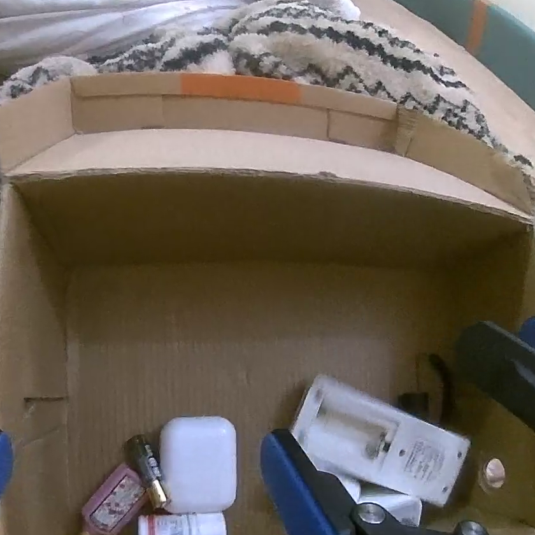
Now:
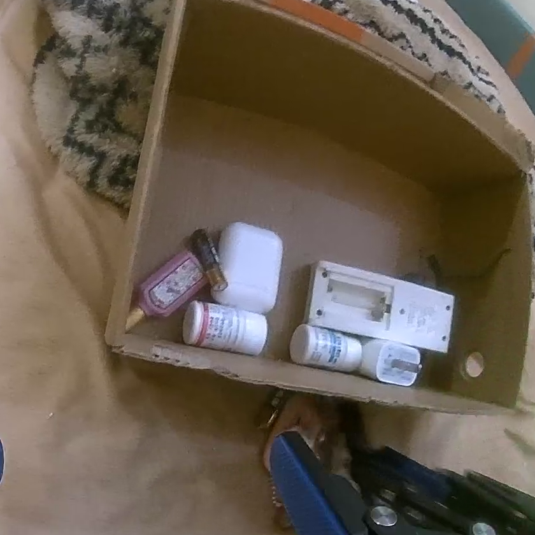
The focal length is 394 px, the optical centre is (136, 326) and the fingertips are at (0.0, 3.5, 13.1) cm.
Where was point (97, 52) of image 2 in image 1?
out of view
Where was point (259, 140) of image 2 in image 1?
[191, 297]
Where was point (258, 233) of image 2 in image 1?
[201, 426]
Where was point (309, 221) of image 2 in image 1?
[269, 380]
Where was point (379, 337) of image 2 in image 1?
[376, 482]
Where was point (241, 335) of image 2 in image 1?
out of view
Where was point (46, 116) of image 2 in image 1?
out of view
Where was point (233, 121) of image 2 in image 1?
[155, 283]
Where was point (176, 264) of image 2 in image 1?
[114, 483]
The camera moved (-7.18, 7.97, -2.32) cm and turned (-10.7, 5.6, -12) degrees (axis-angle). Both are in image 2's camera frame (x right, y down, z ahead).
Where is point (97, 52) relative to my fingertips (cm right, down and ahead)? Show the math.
Match in image 1: out of view, so can't triangulate
Depth by eye ≈ 23.0 cm
Right of the camera ≈ -2.8 cm
Down from the camera ≈ -19.5 cm
Offset = (right, down, depth) − fingertips = (-2.8, -19.5, 23.0) − (0.0, 3.5, 13.1) = (-2.8, -23.0, 9.9) cm
Between the fingers? no
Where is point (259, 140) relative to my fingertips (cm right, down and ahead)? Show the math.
Match in image 1: (191, 297)
Lens distortion: too large to triangulate
Depth by eye ≈ 25.3 cm
Right of the camera ≈ 8.9 cm
Down from the camera ≈ -13.5 cm
Offset = (right, down, depth) − fingertips = (8.9, -13.5, 25.3) − (0.0, 3.5, 13.1) = (8.9, -17.0, 12.2) cm
Between the fingers? no
